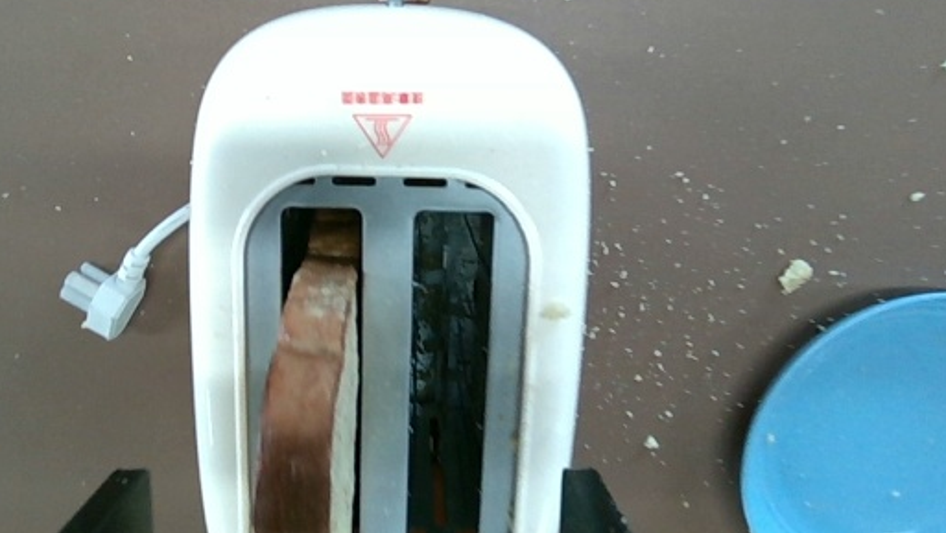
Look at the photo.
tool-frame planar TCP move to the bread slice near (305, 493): 1.2 centimeters to the left / 0.2 centimeters down
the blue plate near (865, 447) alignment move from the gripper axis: 27.2 centimeters to the right / 8.9 centimeters down
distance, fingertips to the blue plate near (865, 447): 36.6 centimeters
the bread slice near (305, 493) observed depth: 16.5 centimeters
